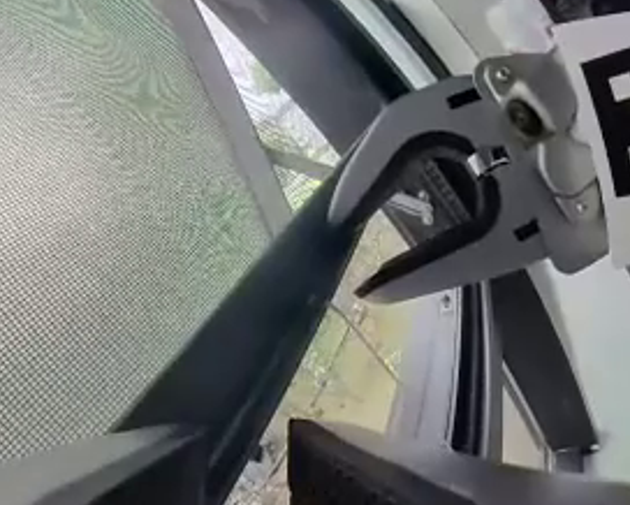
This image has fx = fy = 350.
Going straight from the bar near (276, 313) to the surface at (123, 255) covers 12.1 in.
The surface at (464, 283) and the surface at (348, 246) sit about 2.5 in from each other.
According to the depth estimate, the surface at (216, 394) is 4.3 in from the camera.
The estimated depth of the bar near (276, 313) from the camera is 5.3 in.
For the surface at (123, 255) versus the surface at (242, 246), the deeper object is the surface at (242, 246).
